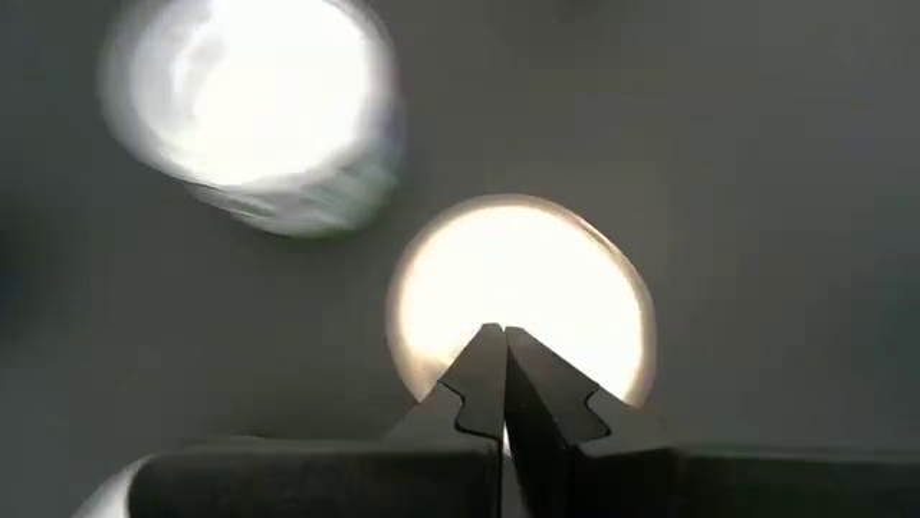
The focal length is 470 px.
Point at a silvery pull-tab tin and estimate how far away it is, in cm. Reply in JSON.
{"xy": [250, 100], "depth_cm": 15.5}
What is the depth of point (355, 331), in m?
0.204
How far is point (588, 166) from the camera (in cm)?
22.4
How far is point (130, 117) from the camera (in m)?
0.221
